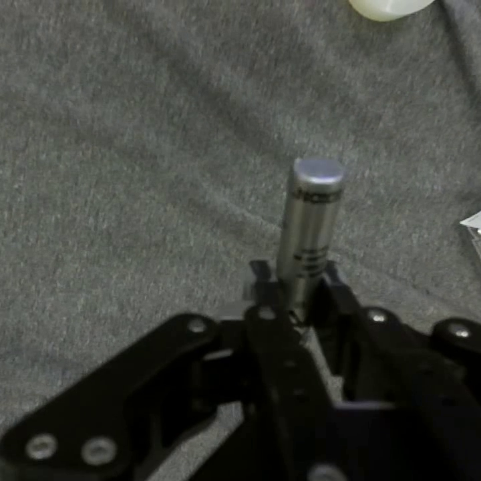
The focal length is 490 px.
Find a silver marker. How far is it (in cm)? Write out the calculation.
Location: (308, 228)
Edge pixels: (296, 308), (320, 159)
Apparent span = √((320 - 296)² + (308 - 159)²) = 151 px
Physical span ≈ 4.7 cm
Depth = focal length · physical span / apparent span = 490 · 4.7 / 151 = 15.3 cm
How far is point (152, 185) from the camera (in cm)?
28.0
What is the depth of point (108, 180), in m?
0.277
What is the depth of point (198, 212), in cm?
28.6
